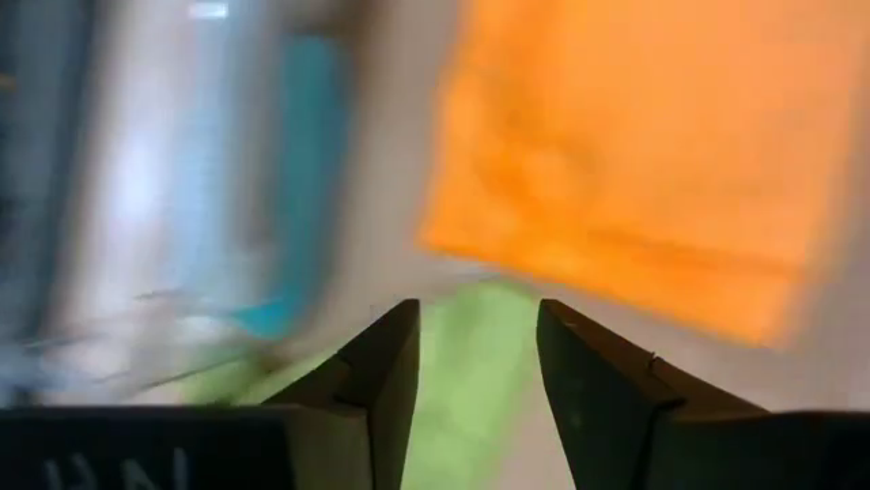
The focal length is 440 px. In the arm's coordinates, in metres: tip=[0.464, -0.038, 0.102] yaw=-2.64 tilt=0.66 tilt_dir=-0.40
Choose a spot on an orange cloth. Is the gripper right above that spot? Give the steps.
Orange cloth: at (647, 136)
Where the gripper would land: (558, 322)
Error right in the image ≈ 0.042 m
Error up in the image ≈ 0.073 m
Image right, in the arm's axes = (cos(yaw), sin(yaw)) = (cos(-2.64), sin(-2.64)) = (-0.877, -0.481)
Image up, in the arm's axes = (-sin(yaw), cos(yaw)) = (0.481, -0.877)
Move = error right · image right + error up · image up = 0.042 · (-0.877, -0.481) + 0.073 · (0.481, -0.877) = (-0.002, -0.084) m
Target = tip + move = (0.464, -0.038) + (-0.002, -0.084) = (0.462, -0.122) m
Length of the move = √((-0.002)² + (-0.084)²) = 0.084 m
Lined up (within 0.02 m)? 0.084 ≥ 0.02, so no
